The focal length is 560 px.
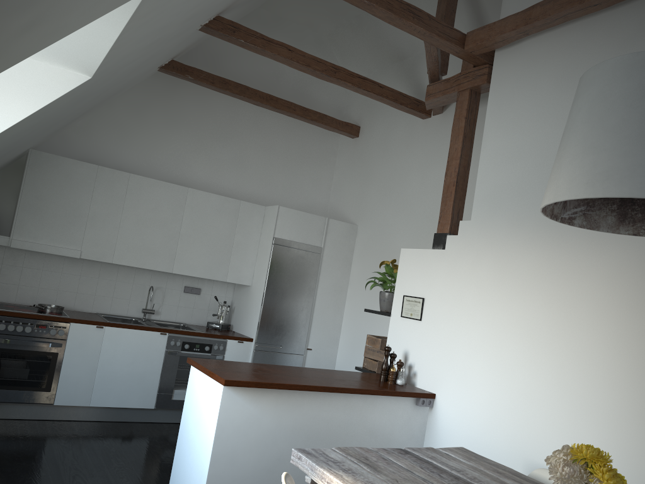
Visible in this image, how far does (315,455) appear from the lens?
254 centimetres

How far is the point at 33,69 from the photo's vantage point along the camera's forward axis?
330 cm

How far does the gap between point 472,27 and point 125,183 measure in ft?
12.3

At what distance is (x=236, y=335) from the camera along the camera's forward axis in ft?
19.5

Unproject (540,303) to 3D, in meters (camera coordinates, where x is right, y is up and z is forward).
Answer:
(1.37, -0.39, 3.52)

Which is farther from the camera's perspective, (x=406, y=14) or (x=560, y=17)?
(x=406, y=14)

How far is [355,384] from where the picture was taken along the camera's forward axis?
3929 millimetres

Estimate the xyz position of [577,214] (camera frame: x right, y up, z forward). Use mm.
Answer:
(1048, 112, 2292)

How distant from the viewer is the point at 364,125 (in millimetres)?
6891

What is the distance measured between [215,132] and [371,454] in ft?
15.2

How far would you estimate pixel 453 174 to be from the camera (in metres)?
4.46

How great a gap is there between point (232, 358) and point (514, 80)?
12.3 feet

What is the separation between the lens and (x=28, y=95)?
3.29 meters

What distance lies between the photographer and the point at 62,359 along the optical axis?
4.97 meters

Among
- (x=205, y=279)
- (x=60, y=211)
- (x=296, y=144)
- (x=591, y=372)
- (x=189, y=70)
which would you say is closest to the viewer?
(x=591, y=372)

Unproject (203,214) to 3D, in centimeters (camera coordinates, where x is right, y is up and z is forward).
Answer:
(-126, 29, 592)

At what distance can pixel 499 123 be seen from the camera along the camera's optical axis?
13.5 feet

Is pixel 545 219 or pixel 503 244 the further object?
pixel 503 244

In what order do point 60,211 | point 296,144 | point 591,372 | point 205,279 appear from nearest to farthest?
point 591,372
point 60,211
point 205,279
point 296,144

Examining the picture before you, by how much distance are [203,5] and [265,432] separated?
2738mm

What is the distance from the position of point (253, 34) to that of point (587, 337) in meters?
3.51

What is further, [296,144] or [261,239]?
[296,144]

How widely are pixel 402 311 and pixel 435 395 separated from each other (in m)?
0.77
